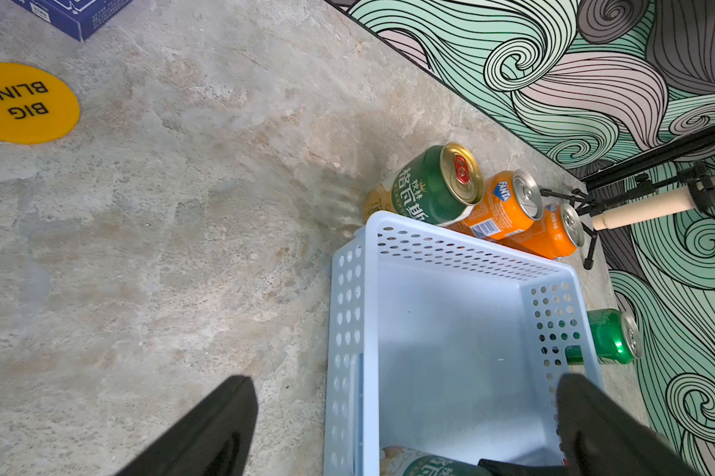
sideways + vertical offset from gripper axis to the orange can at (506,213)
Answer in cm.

10.3 cm right, then 5.8 cm down

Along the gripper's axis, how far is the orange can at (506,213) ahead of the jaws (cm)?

22.3 cm

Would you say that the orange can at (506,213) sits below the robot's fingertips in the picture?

no

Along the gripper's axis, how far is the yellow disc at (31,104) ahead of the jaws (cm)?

13.8 cm

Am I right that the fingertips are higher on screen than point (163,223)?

no

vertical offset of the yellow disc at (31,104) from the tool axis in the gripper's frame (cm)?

5.7 cm up

